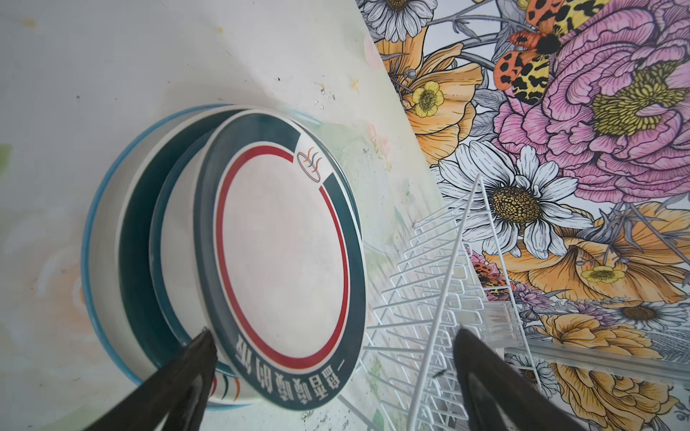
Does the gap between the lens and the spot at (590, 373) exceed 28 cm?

Yes

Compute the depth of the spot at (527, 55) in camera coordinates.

About 36.6 cm from the camera.

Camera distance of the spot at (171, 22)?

Approximately 18.3 cm.

